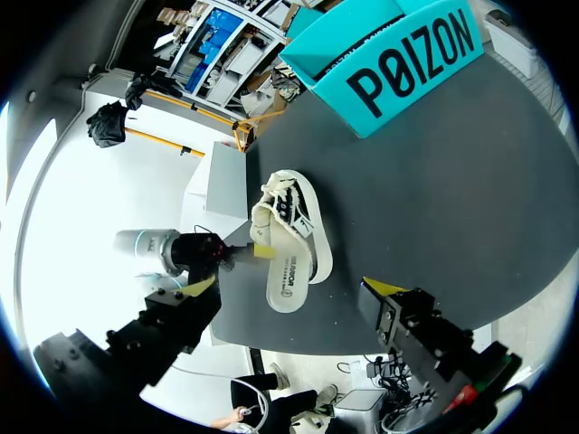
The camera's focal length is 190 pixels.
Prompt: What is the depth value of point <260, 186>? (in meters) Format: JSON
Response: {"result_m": 0.568}

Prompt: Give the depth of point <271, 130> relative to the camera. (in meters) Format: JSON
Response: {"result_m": 0.599}

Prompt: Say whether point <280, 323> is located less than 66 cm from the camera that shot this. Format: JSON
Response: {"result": true}

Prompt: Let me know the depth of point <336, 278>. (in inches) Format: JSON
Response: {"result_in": 12.4}

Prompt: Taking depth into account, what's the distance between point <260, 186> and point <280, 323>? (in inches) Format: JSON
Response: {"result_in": 15.2}

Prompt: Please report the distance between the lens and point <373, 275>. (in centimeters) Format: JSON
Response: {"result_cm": 26.7}

